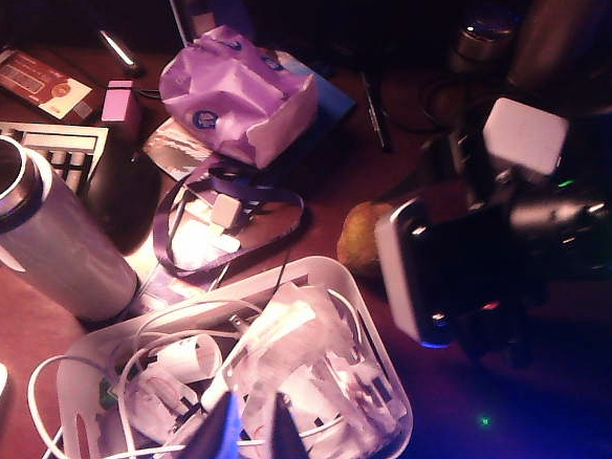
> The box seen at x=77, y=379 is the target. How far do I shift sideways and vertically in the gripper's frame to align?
It's 0.155 meters to the left and 0.199 meters down.
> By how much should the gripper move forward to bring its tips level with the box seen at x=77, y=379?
Looks like 0.179 meters.
